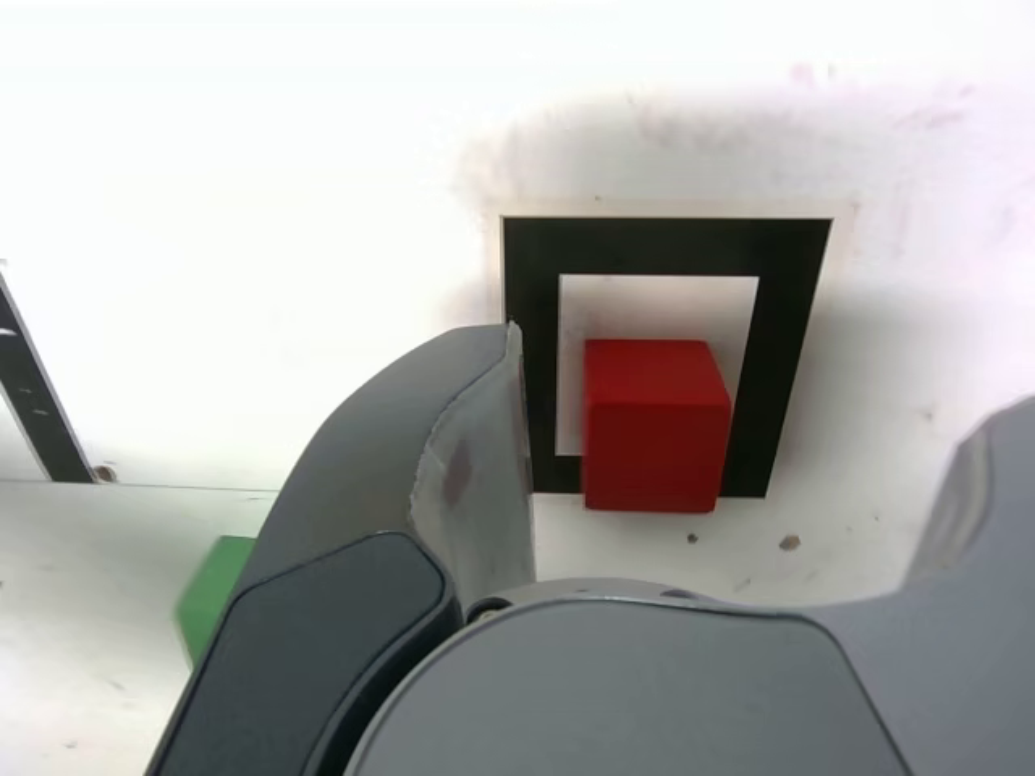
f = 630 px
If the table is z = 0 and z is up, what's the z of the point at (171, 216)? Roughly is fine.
0.00 meters
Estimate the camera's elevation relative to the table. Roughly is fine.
0.19 meters
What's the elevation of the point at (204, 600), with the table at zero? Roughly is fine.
0.03 meters
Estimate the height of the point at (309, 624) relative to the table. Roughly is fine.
0.15 meters
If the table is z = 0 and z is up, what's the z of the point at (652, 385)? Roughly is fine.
0.03 meters
